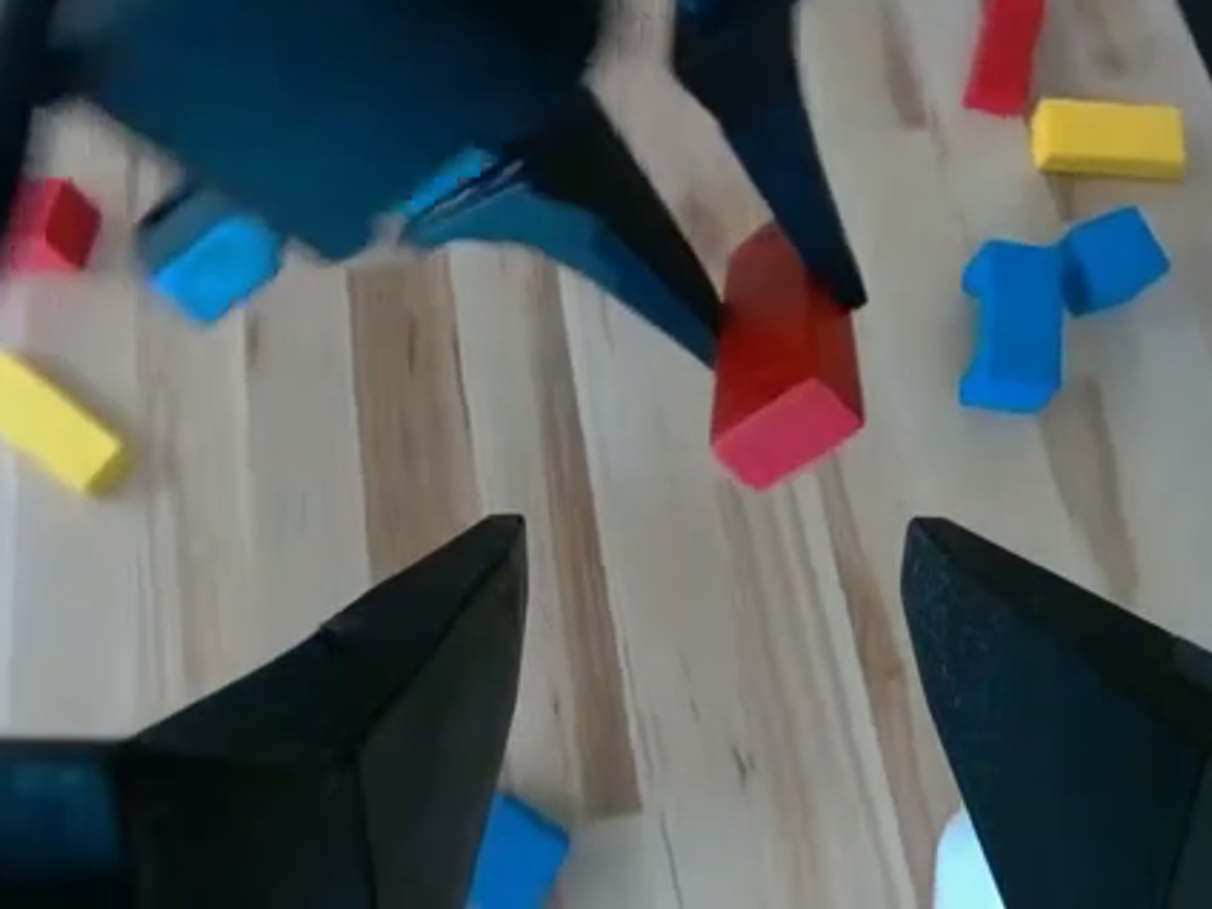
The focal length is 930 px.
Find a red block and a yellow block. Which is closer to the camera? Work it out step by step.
Red block: at (790, 384), depth ≈ 17.7 cm
Yellow block: at (15, 398), depth ≈ 36.0 cm
Depths: 17.7 < 36.0
Closer: red block
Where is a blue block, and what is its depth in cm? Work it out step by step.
Position in the image: (1113, 252)
Edge pixels: (1066, 275), (1158, 244)
Span in pixels = sqrt((1158 - 1066)^2 + (275 - 244)^2) = 97 px
True span ≈ 3.8 cm
Distance = focal length * true span / span in pixels = 930 * 3.8 / 97 = 36.4 cm
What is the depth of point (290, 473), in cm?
36.8
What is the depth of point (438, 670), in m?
0.071
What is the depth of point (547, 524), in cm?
36.3
